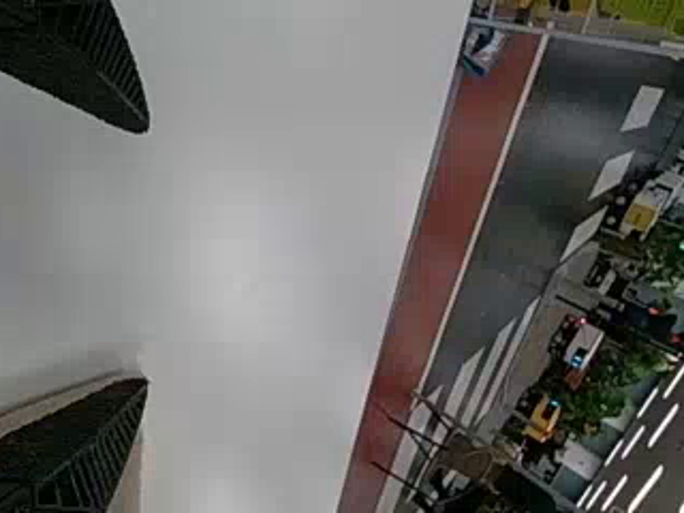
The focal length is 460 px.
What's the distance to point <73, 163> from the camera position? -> 25.0 centimetres
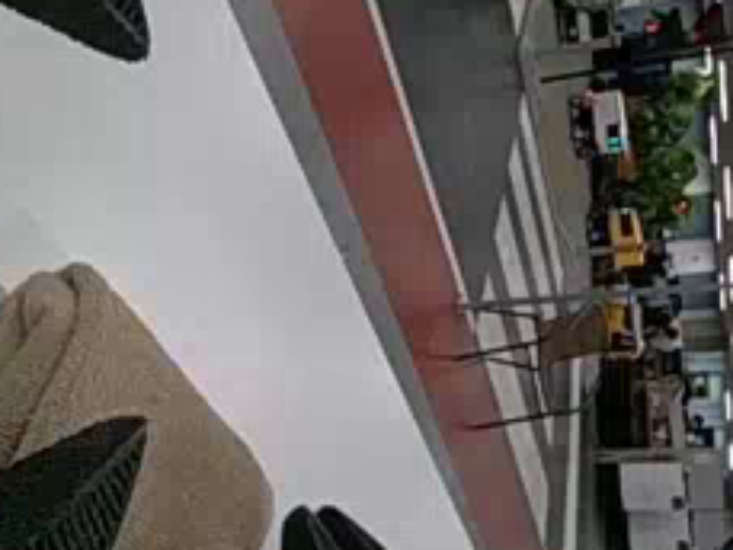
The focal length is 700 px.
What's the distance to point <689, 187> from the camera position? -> 803.1 centimetres
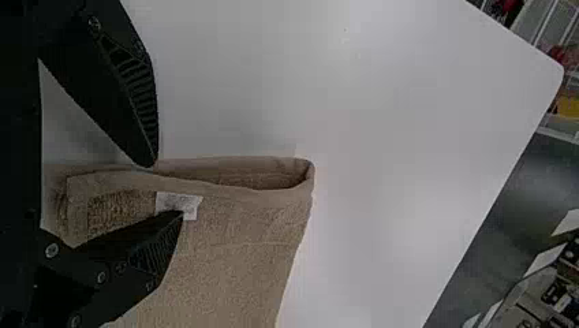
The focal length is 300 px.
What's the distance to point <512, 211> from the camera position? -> 337.5 centimetres
